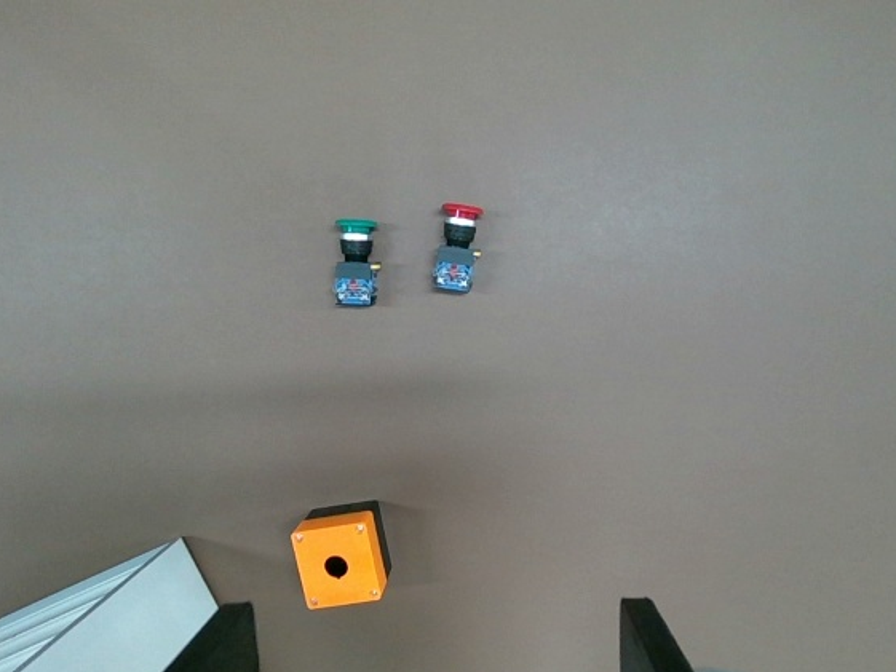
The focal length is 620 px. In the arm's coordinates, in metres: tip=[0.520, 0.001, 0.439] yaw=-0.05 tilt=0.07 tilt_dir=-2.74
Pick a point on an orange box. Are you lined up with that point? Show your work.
Orange box: pixel (339, 543)
Where the gripper would land: (492, 380)
Offset right in the picture ≈ -0.142 m
Offset up in the picture ≈ -0.145 m
Picture right, in the arm's axes = (cos(yaw), sin(yaw)) = (cos(-0.05), sin(-0.05)) = (0.999, -0.050)
Picture up, in the arm's axes = (-sin(yaw), cos(yaw)) = (0.050, 0.999)
Move = offset right × picture right + offset up × picture up = -0.142 × (0.999, -0.050) + (-0.145) × (0.050, 0.999) = (-0.149, -0.138) m
Target = tip + move = (0.520, 0.001) + (-0.149, -0.138) = (0.371, -0.137) m
Distance to move = √((-0.149)² + (-0.138)²) = 0.203 m
Lined up (within 0.02 m)? 0.203 ≥ 0.02, so no
